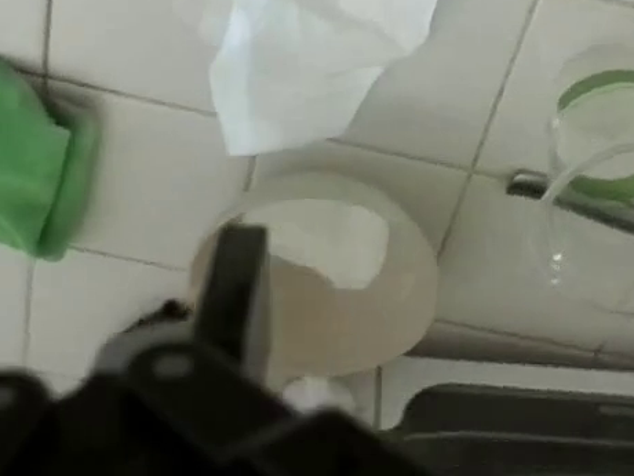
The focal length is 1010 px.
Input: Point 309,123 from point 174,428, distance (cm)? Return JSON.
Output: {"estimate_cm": 38.5}
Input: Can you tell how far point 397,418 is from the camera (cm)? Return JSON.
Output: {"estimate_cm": 55.1}
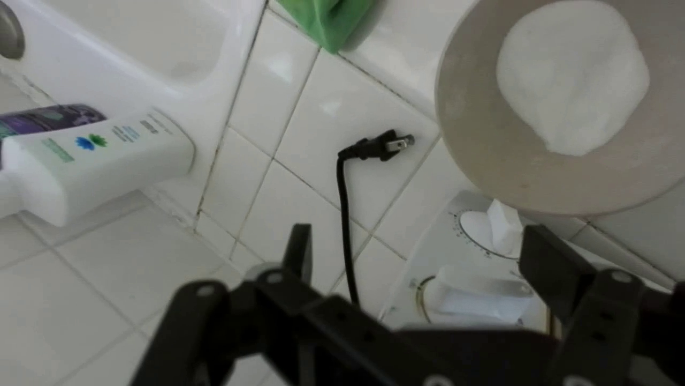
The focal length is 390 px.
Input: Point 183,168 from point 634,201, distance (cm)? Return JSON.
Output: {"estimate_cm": 36.4}
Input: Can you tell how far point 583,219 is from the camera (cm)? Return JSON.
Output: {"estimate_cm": 25.7}
